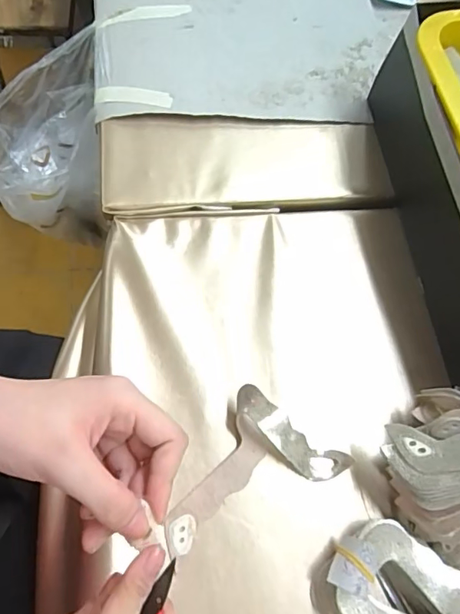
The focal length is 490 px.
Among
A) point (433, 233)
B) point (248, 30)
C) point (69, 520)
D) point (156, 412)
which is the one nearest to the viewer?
point (156, 412)

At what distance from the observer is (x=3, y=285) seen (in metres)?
1.145

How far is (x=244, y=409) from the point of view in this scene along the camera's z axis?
375 millimetres

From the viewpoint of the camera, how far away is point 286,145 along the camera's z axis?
0.483 m

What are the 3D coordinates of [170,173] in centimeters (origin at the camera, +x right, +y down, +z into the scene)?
(-5.8, -12.8, 45.7)

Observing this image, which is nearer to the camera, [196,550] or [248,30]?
[196,550]

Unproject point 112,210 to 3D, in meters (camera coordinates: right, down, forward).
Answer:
(-0.109, -0.090, 0.443)

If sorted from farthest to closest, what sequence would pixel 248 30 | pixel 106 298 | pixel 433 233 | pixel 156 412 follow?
1. pixel 248 30
2. pixel 433 233
3. pixel 106 298
4. pixel 156 412

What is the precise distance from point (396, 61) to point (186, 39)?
0.718 ft

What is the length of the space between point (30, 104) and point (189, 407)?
1.356 ft

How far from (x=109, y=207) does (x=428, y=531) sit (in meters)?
0.357

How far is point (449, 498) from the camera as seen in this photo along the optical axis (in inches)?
13.25

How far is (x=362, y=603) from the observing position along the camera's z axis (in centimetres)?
33.7

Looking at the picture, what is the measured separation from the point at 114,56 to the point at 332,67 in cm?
23.4

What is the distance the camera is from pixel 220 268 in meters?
0.441

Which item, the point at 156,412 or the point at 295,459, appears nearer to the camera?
the point at 156,412

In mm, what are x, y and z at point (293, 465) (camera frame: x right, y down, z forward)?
(48, 119, 385)

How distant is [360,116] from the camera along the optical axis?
50.2cm

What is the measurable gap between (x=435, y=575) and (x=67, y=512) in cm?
26.7

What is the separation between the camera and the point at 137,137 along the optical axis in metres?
0.469

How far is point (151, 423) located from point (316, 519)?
0.188 meters

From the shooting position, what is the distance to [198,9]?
0.531 meters

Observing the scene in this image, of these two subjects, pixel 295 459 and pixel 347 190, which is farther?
pixel 347 190
